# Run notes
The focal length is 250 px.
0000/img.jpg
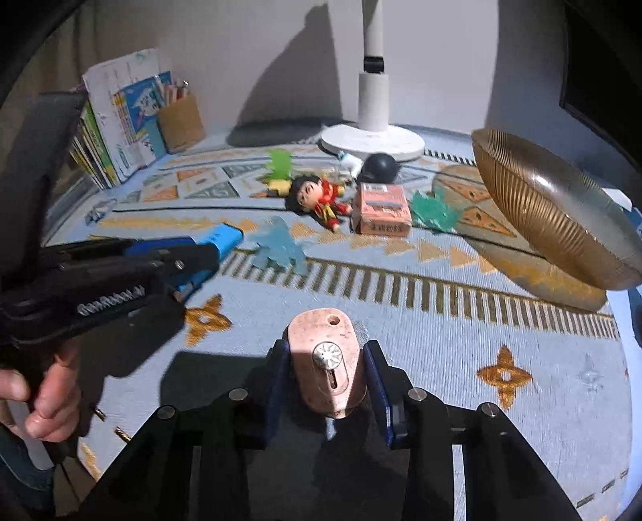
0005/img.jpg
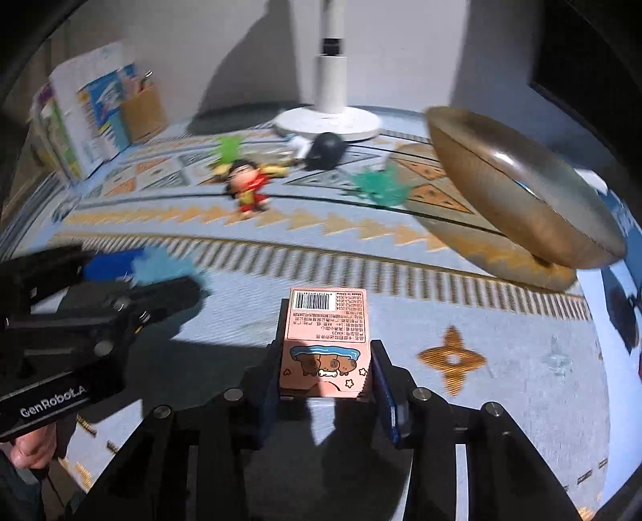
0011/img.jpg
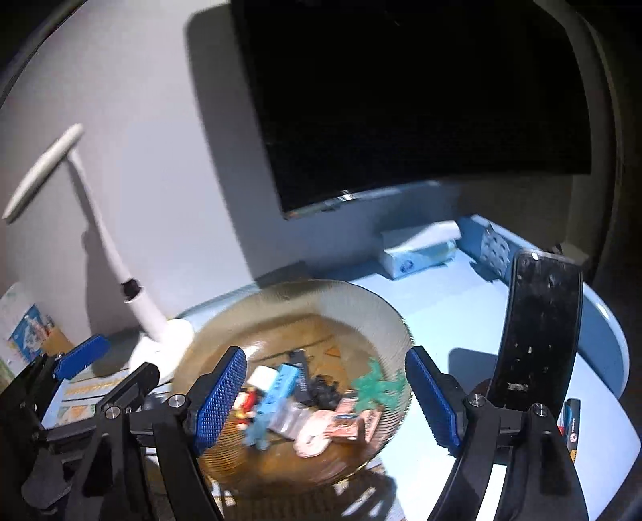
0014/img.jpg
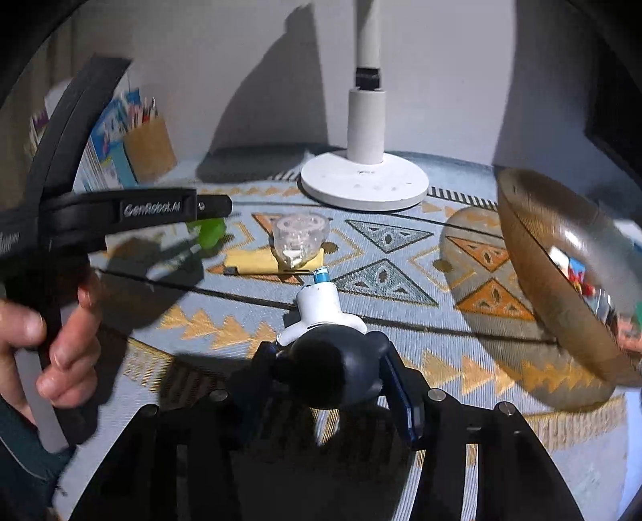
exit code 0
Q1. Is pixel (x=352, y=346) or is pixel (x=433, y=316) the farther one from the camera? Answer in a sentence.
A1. It's pixel (x=433, y=316).

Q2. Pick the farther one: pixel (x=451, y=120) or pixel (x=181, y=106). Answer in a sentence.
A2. I'd go with pixel (x=181, y=106).

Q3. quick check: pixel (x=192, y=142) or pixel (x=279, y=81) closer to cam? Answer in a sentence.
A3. It's pixel (x=279, y=81).

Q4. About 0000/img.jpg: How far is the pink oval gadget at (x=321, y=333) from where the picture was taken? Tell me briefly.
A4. Depth: 122 mm.

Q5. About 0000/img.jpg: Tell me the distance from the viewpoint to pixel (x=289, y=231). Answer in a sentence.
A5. It's roughly 202 mm from the lens.

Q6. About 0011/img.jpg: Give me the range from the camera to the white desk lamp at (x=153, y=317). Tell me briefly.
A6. About 360 mm from the camera.

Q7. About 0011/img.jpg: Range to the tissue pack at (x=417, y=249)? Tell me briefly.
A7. Roughly 386 mm.

